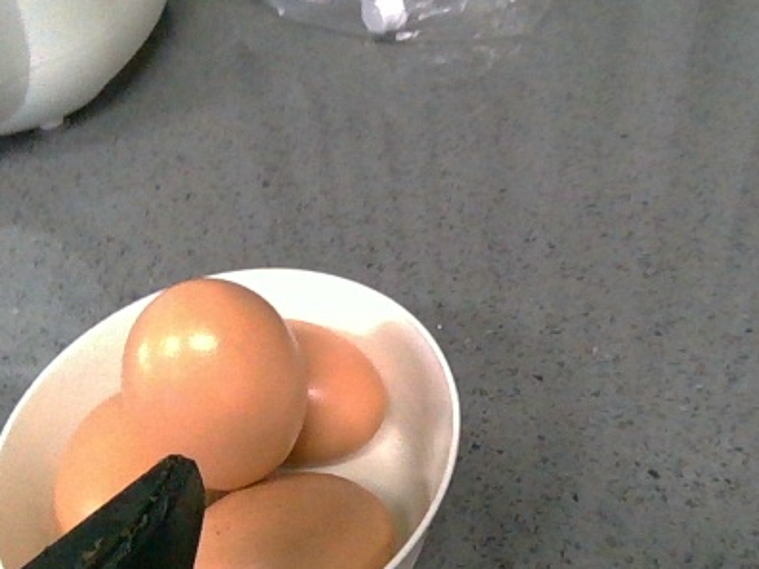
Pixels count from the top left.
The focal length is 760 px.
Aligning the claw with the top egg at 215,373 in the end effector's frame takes 5.5 cm to the left and 2.6 cm down.
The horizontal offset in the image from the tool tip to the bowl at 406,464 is 1.6 cm to the left.
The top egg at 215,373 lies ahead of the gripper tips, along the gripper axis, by 6.1 cm.
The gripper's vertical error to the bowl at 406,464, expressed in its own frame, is 7.9 cm down.
